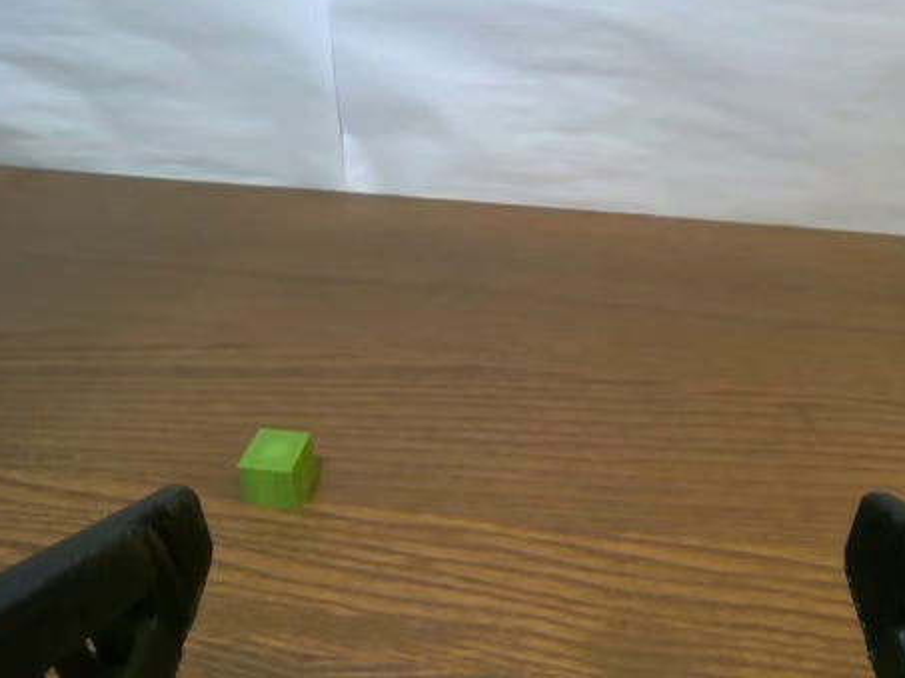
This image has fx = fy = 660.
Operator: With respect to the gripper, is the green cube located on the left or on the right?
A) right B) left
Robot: B
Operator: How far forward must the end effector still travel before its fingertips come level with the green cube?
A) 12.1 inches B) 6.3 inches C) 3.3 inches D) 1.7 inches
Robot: B
